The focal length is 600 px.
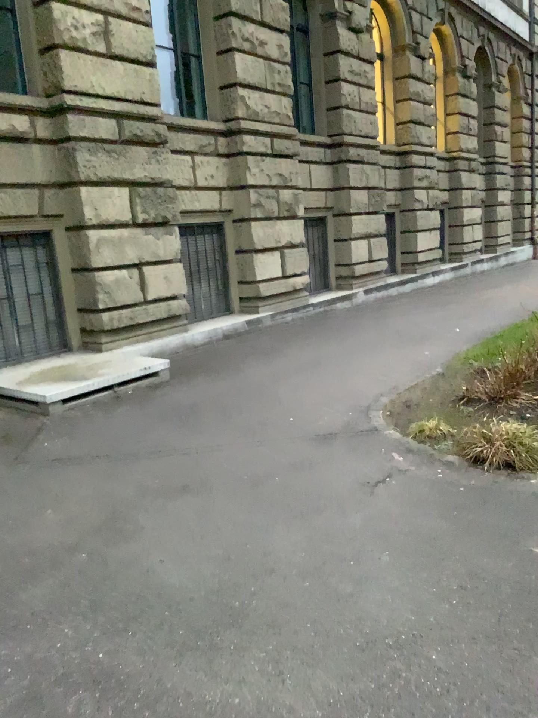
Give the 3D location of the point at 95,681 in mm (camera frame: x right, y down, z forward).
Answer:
(-615, 1178, 2127)

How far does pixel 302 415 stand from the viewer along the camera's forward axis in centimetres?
488

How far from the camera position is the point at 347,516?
10.6 feet

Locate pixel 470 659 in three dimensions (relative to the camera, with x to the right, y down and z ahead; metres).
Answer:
(0.72, 1.09, 2.12)

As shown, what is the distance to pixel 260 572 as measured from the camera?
108 inches

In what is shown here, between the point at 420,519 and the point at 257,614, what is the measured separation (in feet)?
3.63

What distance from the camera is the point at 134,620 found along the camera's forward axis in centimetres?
246

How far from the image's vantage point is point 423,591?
2518 mm

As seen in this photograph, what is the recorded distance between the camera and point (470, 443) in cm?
399

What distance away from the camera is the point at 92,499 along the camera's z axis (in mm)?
3648

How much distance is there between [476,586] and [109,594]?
1596mm

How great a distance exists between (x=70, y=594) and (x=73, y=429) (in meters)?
2.28

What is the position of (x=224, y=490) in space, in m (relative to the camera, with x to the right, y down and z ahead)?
(-0.27, 0.85, 3.64)

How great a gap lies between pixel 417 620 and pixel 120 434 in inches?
115

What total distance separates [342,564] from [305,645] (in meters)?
0.57

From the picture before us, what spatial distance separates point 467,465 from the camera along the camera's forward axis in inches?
150

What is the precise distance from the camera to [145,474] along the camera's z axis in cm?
398
